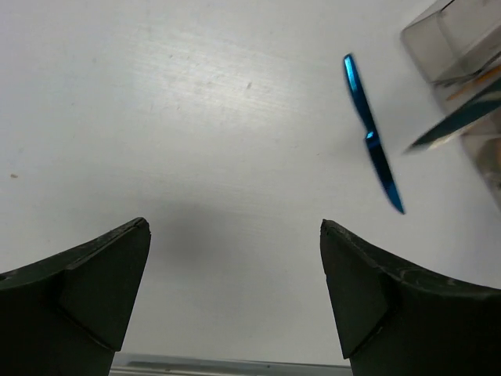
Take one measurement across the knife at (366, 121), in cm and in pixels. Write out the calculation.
Physical span ≈ 20.1 cm
Edges: (345, 57), (395, 208)
Span in the image = sqrt((395 - 345)^2 + (208 - 57)^2) = 159 px
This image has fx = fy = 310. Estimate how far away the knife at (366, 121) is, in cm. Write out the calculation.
Depth = focal length * physical span / span in the image = 310 * 20.1 / 159 = 39.2 cm
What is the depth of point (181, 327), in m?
0.391
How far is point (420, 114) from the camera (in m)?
0.386
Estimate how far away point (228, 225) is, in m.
0.376
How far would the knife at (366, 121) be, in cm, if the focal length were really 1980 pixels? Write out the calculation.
Depth = focal length * physical span / span in the image = 1980 * 20.1 / 159 = 250.3 cm
